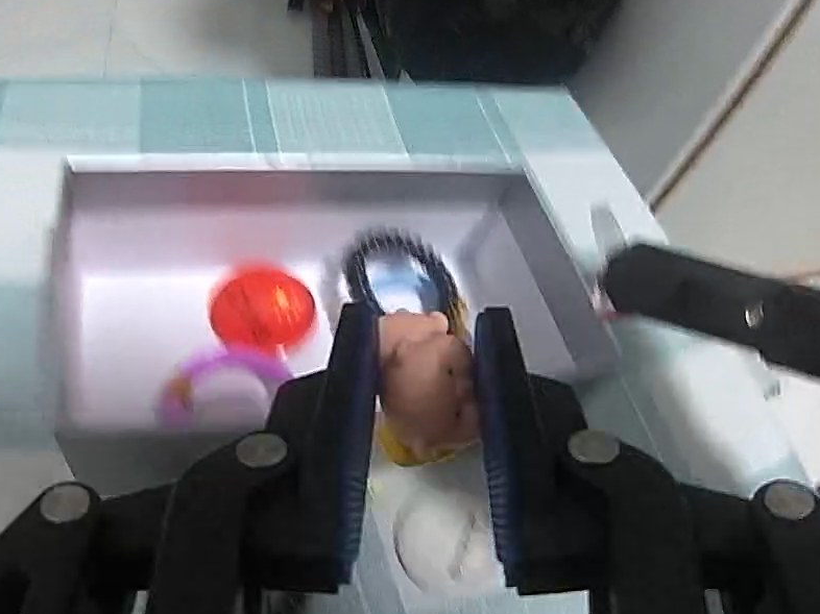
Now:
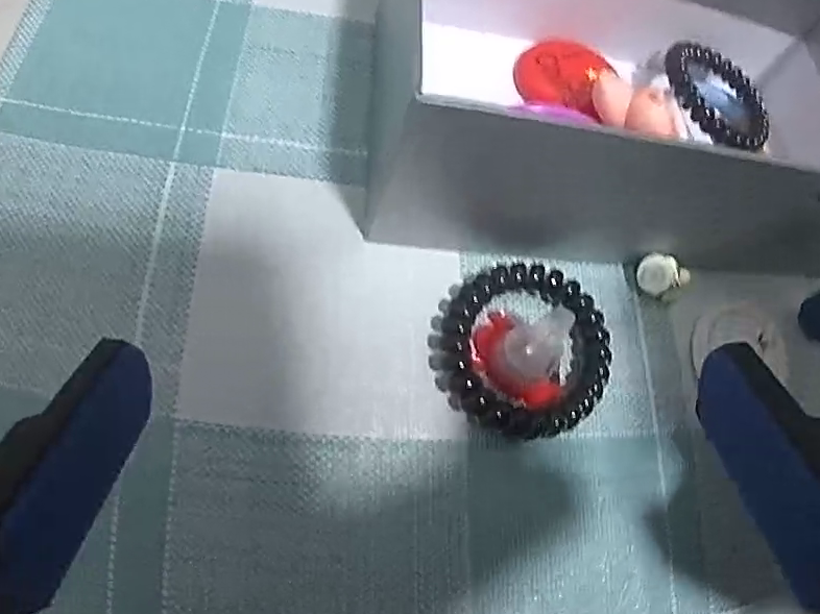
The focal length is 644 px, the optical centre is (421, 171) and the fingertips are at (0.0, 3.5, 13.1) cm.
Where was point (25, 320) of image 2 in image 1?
out of view
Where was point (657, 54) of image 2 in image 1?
[348, 255]
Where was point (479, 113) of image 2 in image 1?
[123, 432]
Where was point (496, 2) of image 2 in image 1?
[168, 255]
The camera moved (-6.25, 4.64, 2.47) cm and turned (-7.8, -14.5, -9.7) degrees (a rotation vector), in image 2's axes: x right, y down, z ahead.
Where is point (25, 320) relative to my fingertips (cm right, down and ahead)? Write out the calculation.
In image 1: out of view, so can't triangulate
Depth: about 14.3 cm
Right of the camera: about -10.4 cm
Down from the camera: about 3.9 cm
Offset = (right, down, depth) - fingertips = (-10.4, 3.9, 14.3) - (0.0, 3.5, 13.1) = (-10.4, 0.4, 1.2) cm
If I closed now, would that point be between the fingertips? no
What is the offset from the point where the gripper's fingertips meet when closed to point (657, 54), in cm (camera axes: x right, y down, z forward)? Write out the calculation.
In image 1: (348, 255)
Lens distortion: too large to triangulate
Depth: about 25.1 cm
Right of the camera: about 9.8 cm
Down from the camera: about -4.9 cm
Offset = (right, down, depth) - fingertips = (9.8, -4.9, 25.1) - (0.0, 3.5, 13.1) = (9.8, -8.4, 12.0) cm
If I closed now, would that point be between the fingertips? no
